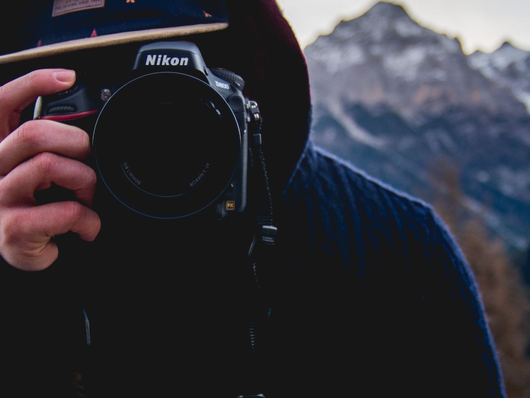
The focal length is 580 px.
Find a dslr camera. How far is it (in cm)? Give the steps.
Location: (163, 131)
Opposite edges: (43, 95), (246, 169)
Span in the image = sqrt((246 - 43)^2 + (169 - 95)^2) = 216 px
Real span: about 13.9 cm
Distance = focal length * real span / span in the image = 580 * 13.9 / 216 = 37.3 cm
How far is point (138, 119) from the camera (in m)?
0.377
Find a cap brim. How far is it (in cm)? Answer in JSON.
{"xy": [96, 44], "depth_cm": 39.3}
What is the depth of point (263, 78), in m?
0.467
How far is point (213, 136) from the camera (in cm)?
37.6
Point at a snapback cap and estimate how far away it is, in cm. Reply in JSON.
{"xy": [114, 13], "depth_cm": 42.7}
